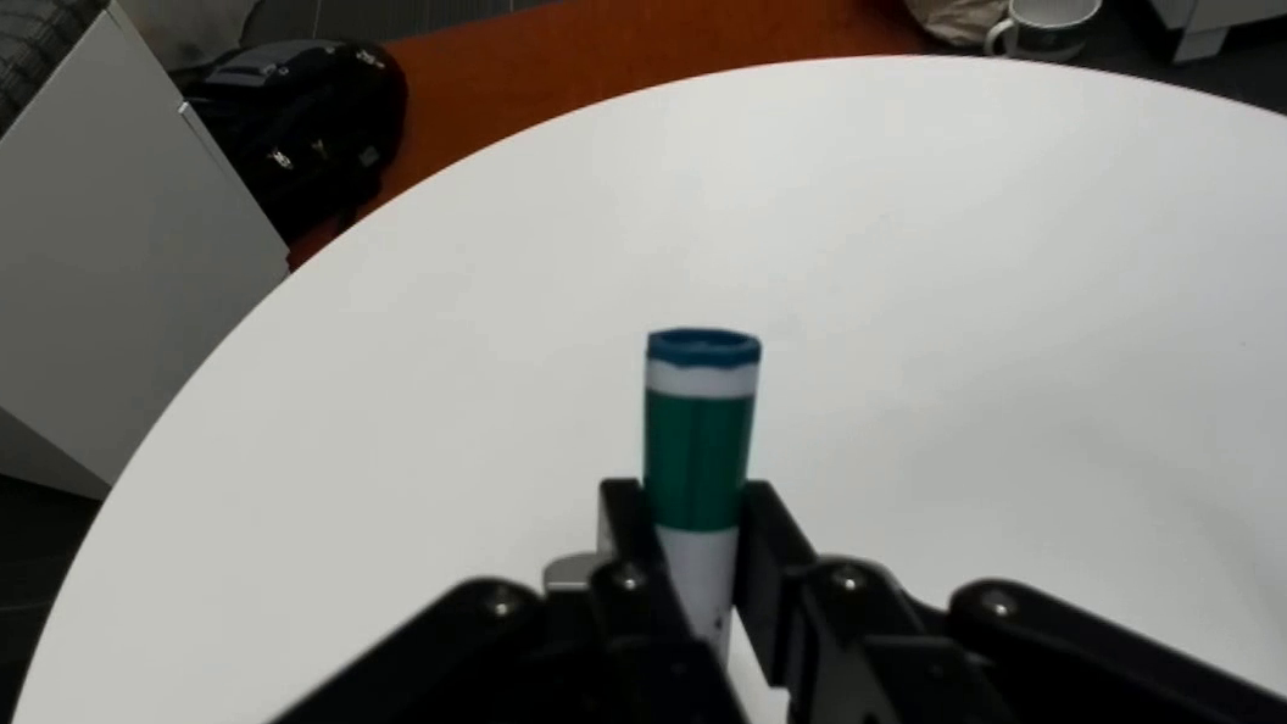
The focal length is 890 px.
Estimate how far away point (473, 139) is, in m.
1.468
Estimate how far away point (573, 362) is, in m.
0.381
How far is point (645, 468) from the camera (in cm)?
16.1
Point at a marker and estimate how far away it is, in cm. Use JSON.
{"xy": [700, 444], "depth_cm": 15.2}
